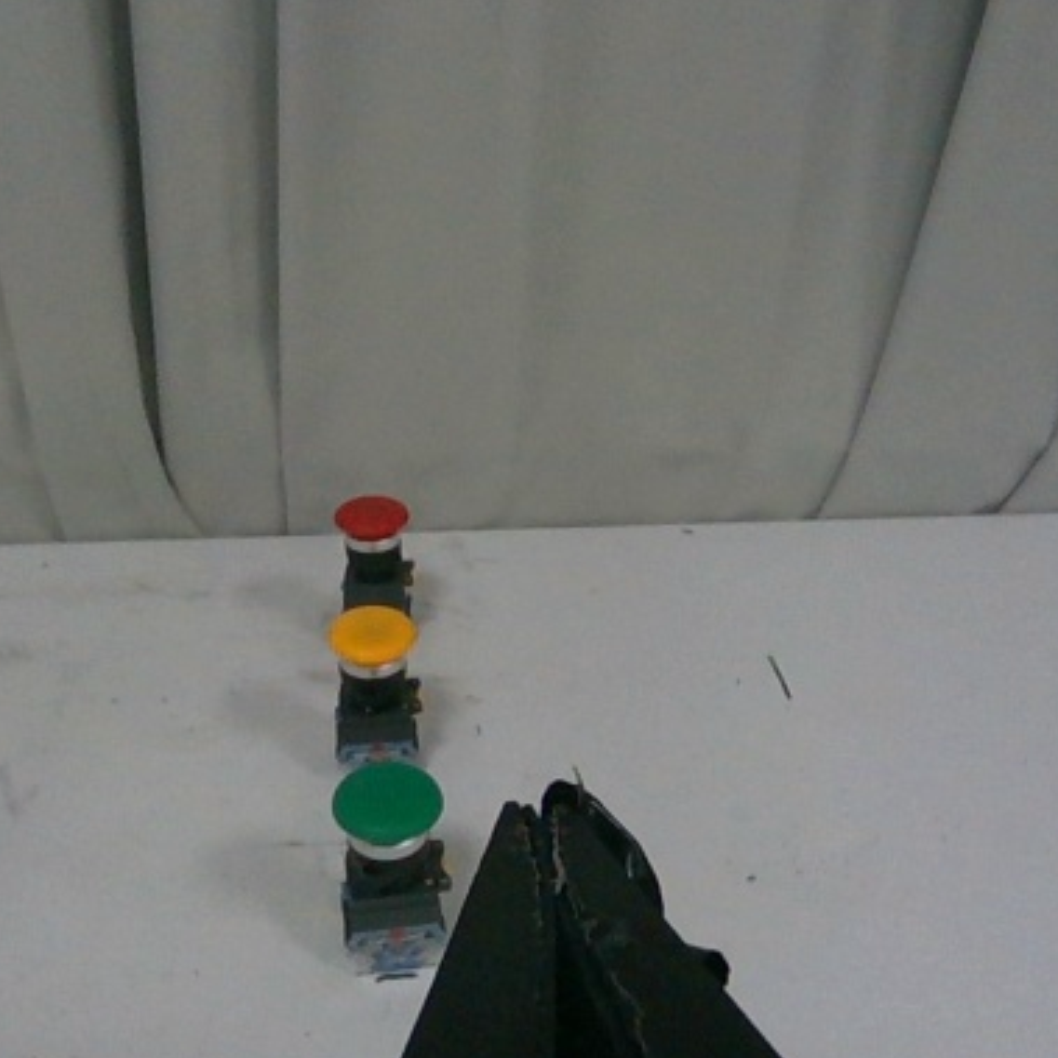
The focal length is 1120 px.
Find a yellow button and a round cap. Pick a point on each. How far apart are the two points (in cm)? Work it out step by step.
Yellow button: pixel (375, 637), depth ~ 47.1 cm
Round cap: pixel (386, 805), depth ~ 38.1 cm
Offset in the image plane ~ 5.3 cm
Depth offset = 47.1 - 38.1 = 9.0 cm
Distance = sqrt(offset in the image plane**2 + depth offset**2) = sqrt(5.3**2 + 9.0**2) = 10.4 cm
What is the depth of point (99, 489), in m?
0.679
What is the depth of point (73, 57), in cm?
53.2
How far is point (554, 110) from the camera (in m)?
0.545
